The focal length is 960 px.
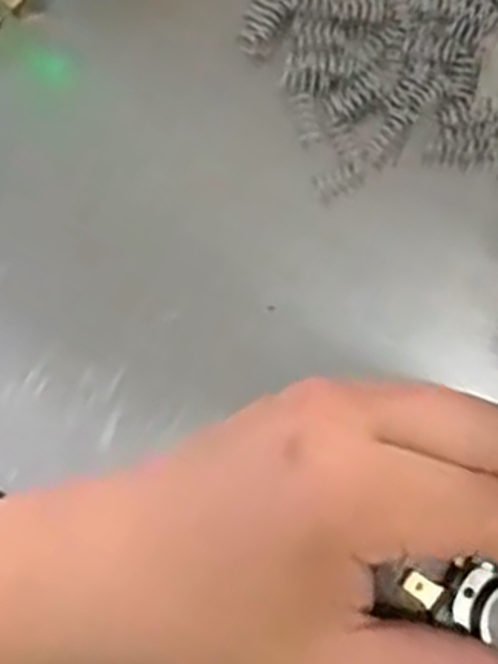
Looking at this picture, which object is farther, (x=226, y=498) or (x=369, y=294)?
(x=369, y=294)

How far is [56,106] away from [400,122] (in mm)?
120

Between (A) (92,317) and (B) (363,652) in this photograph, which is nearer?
(B) (363,652)

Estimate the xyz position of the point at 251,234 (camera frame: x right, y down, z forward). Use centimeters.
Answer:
(0.1, -3.3, 32.9)

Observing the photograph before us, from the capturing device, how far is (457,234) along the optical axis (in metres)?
0.326

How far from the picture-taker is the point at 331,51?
33.3 centimetres

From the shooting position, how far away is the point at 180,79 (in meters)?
0.345

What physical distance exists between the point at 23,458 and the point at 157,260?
0.252ft

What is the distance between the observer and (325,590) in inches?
9.24

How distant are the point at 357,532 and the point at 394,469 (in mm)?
17

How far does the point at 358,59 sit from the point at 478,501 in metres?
0.168

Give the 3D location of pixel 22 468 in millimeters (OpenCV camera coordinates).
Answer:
(-72, 43, 325)

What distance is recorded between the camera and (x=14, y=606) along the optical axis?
26.3 cm

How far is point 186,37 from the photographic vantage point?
35.2 cm

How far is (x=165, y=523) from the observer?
0.837 ft

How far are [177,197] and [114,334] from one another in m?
0.051

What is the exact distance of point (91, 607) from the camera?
10.21 inches

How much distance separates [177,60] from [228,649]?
204 millimetres

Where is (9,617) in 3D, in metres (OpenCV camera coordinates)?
(-0.060, 0.072, 0.263)

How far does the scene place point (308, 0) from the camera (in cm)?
33.8
